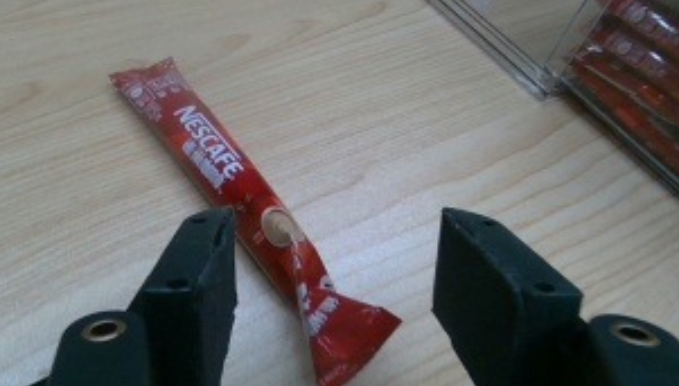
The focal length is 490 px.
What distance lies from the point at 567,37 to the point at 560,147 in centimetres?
4.8

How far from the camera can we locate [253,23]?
232mm

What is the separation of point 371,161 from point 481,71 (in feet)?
0.29

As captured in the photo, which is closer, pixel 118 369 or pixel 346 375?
pixel 118 369

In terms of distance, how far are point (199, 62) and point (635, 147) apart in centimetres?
18.8

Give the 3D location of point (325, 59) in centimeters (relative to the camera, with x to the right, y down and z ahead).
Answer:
(-0.7, -6.0, 22.5)

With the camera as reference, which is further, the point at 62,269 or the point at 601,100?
the point at 601,100

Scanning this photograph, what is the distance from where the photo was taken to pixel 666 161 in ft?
0.70

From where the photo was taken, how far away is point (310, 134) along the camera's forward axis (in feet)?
0.63

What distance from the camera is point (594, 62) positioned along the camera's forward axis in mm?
224

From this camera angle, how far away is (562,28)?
0.28 metres

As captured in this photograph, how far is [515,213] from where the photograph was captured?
188mm

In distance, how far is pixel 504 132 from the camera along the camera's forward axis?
0.22 meters

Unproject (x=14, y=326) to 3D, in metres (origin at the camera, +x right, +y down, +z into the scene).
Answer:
(-0.089, 0.036, 0.123)

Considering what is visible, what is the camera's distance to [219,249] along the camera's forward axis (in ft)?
0.28

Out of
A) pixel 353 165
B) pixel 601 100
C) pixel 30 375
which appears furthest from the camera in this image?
pixel 601 100

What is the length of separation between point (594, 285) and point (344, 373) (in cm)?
10.2

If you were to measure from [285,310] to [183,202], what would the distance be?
2.00 inches

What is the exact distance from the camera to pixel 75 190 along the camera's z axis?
153mm

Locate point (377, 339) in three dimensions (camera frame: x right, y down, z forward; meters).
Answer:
(0.009, 0.037, 0.123)

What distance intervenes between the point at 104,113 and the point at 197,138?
43 millimetres

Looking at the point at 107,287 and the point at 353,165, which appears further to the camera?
the point at 353,165

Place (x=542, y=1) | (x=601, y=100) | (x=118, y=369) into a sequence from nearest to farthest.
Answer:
(x=118, y=369) < (x=601, y=100) < (x=542, y=1)
